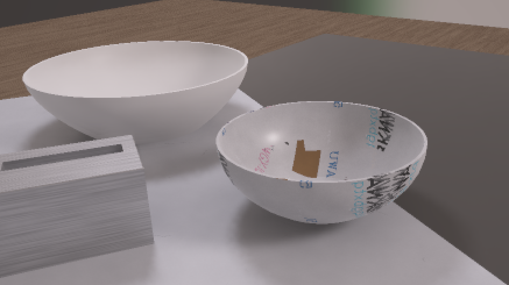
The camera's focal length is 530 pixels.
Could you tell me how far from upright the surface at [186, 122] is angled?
43 deg
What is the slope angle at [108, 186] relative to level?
90 deg
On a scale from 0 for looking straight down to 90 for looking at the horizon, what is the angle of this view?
67 deg
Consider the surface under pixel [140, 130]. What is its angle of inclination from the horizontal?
47 deg
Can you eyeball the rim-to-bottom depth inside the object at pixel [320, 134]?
4 centimeters
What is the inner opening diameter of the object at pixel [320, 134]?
12 centimeters
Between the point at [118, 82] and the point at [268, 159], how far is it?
24 centimeters
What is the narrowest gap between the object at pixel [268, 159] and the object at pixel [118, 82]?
6 centimeters
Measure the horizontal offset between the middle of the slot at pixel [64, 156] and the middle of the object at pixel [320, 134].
15 centimeters
